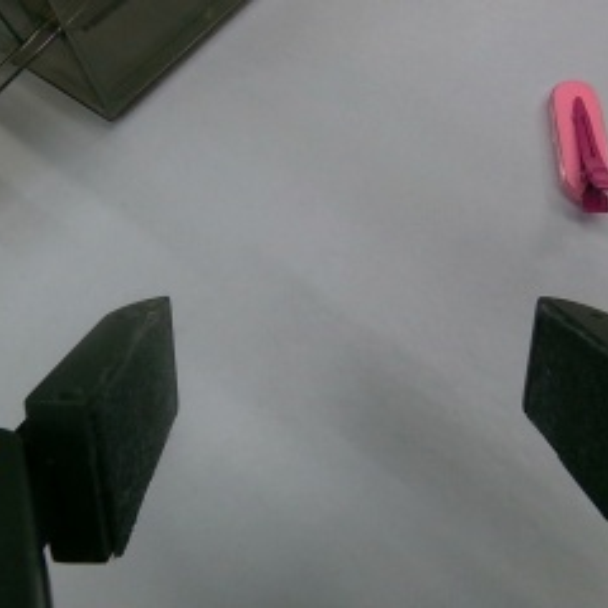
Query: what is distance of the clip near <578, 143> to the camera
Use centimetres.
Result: 16.8 cm.
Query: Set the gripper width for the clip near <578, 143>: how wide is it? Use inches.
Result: 0.6 in.
